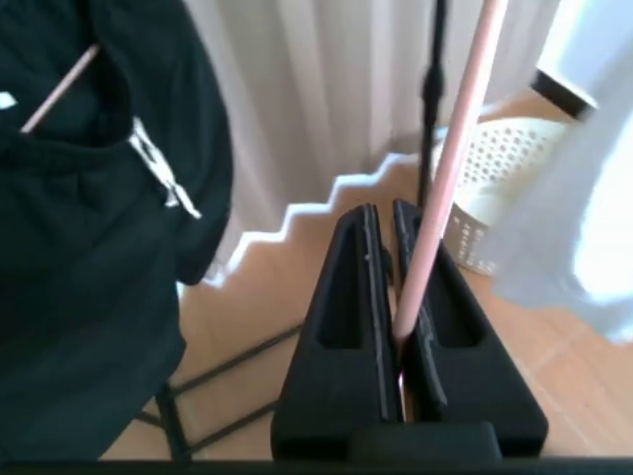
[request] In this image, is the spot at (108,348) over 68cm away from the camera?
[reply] No
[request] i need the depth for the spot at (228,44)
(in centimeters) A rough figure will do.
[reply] 97cm
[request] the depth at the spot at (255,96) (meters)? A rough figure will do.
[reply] 1.11m
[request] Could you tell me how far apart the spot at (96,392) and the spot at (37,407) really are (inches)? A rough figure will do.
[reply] 3in
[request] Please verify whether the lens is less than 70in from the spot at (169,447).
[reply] Yes
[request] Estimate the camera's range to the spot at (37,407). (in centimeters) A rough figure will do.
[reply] 49cm
